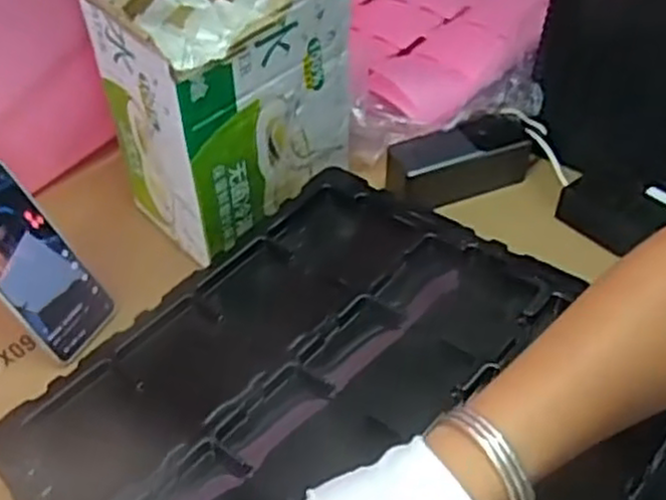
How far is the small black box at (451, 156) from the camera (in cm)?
71.7
